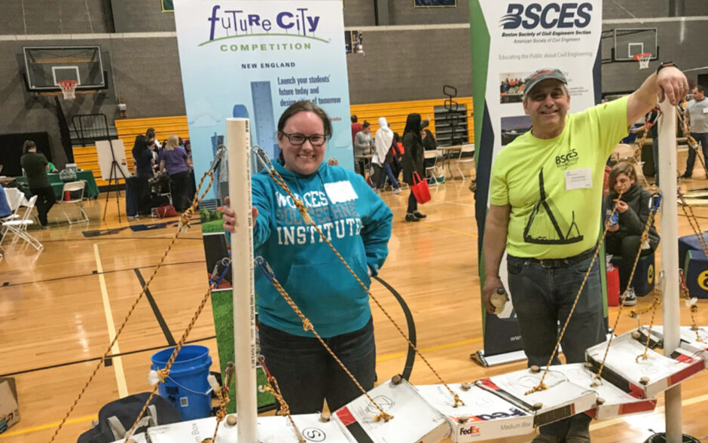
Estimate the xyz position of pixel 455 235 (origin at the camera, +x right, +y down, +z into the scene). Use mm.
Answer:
(1359, 187, 7706)

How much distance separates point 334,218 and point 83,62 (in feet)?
51.7

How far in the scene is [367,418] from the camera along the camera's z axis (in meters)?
1.50

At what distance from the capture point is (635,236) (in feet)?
15.1

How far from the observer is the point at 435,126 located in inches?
728

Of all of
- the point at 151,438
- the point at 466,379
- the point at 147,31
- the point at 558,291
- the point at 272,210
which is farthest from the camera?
the point at 147,31

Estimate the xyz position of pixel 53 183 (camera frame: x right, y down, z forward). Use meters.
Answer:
(-6.64, -0.84, 12.84)

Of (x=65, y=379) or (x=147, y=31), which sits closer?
(x=65, y=379)

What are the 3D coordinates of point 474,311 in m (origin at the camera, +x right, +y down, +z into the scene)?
(1.00, 0.74, 4.73)

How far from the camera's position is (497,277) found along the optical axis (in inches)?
95.9

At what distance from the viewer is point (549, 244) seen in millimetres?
2184

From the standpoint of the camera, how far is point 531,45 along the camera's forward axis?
11.0 ft

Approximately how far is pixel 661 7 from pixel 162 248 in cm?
1927

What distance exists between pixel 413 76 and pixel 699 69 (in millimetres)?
10205

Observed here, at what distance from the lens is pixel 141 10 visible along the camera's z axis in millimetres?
15826

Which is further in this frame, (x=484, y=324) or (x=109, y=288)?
(x=109, y=288)

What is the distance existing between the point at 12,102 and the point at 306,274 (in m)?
16.3

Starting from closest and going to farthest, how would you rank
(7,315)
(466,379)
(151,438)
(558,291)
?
(151,438)
(558,291)
(466,379)
(7,315)

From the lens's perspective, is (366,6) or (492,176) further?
(366,6)

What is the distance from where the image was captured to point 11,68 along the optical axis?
49.2ft

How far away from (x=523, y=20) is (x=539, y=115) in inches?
56.9

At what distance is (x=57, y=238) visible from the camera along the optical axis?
965cm

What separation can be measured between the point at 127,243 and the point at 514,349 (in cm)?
676
